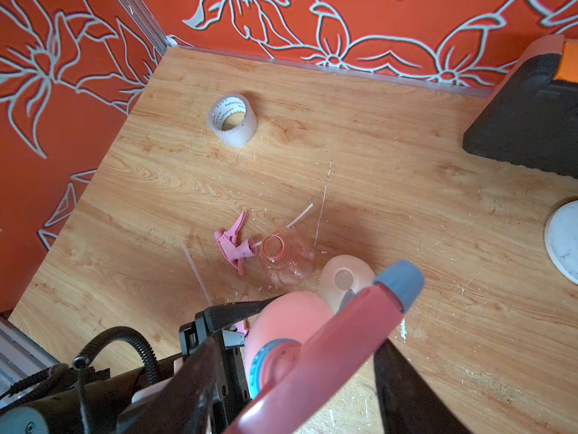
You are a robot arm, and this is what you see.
(1) how much distance between gripper fingers and the translucent orange bottle
(in cm) Number only.
Solution: 22.9
(2) how much distance between gripper fingers and the black-and-orange case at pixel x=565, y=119
(in cm) Number only.
Solution: 38.7
